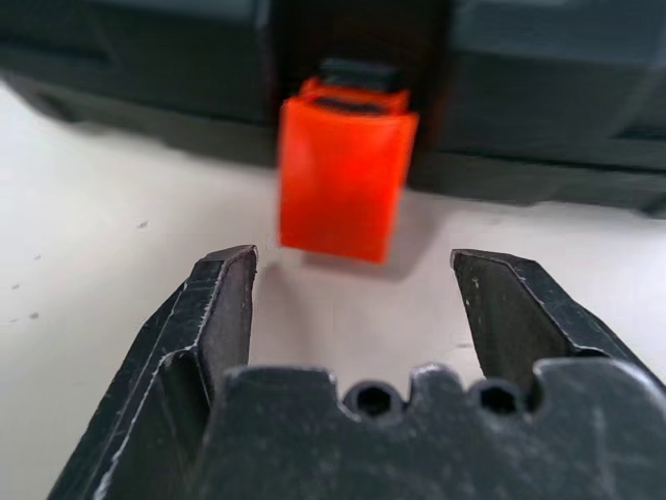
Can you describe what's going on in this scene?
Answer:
A worn, dark gripper with its fingers apart is facing a bright orange-red latch-like piece. The piece is attached to a blurry dark object that looks like a plastic case, across the top of the view. Everything sits over a pale surface with a few small dark specks on the left.
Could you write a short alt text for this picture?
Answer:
A dark gripper reaches toward a bright orange-red latch on a black case resting on a pale surface.
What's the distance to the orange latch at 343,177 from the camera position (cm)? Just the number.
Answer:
9.4
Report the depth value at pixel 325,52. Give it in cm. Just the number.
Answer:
9.1
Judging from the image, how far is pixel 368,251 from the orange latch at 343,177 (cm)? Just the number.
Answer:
1.9
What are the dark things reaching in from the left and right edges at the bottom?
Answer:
The gripper's two fingers
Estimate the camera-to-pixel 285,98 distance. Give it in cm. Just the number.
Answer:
10.0
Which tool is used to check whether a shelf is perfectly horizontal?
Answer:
A spirit level
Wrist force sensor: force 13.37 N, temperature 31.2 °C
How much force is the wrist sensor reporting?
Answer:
The wrist sensor is reporting a force of 13.37 N.
